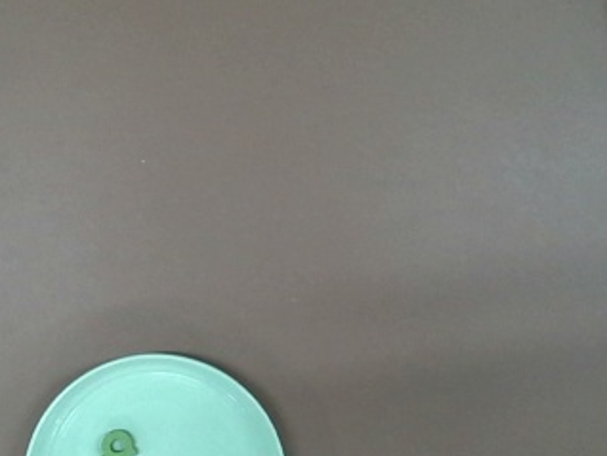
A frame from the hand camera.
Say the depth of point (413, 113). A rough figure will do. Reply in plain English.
It's 618 mm away.
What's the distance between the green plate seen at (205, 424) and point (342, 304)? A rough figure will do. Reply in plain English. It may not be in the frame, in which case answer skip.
roughly 145 mm
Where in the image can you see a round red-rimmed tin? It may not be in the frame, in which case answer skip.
skip
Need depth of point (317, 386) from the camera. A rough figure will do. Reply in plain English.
590 mm from the camera.
